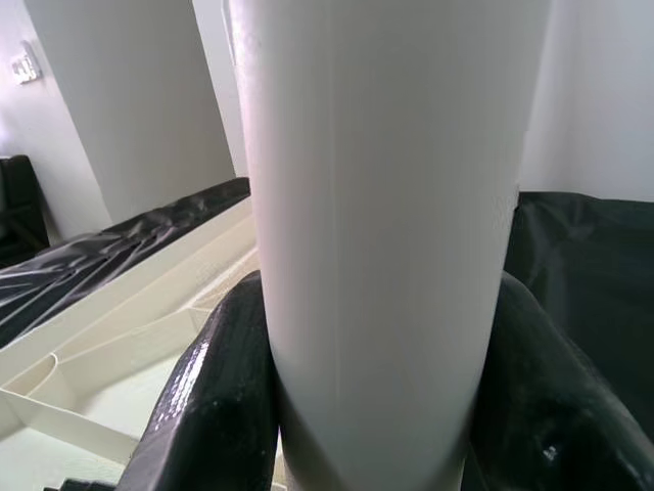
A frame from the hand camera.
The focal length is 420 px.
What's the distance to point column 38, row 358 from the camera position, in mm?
339 mm

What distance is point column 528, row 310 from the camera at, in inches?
2.6 in

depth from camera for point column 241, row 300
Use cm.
6.9 cm

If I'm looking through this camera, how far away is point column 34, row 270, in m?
0.575 m

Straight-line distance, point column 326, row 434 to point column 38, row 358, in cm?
37.2 cm

